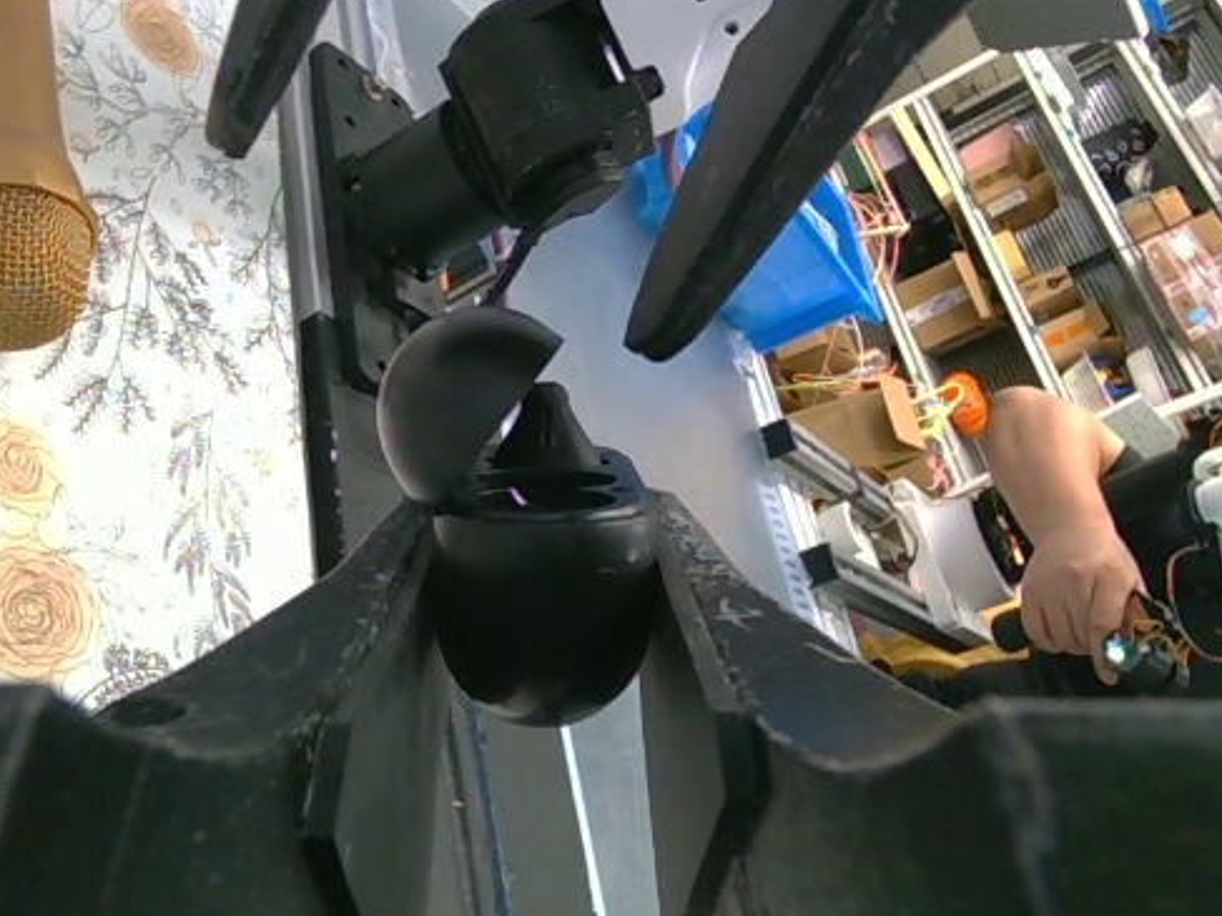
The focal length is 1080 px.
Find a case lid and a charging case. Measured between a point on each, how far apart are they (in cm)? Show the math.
Case lid: at (467, 405), depth ≈ 11.0 cm
Charging case: at (543, 580), depth ≈ 10.6 cm
Difference in the image plane ≈ 1.9 cm
Depth difference = 11.0 - 10.6 = 0.4 cm
Total distance = sqrt(difference in the image plane^2 + depth difference^2) = sqrt(1.9^2 + 0.4^2) = 1.9 cm
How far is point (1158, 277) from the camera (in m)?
3.593
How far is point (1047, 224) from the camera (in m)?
4.110
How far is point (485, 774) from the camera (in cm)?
41.0
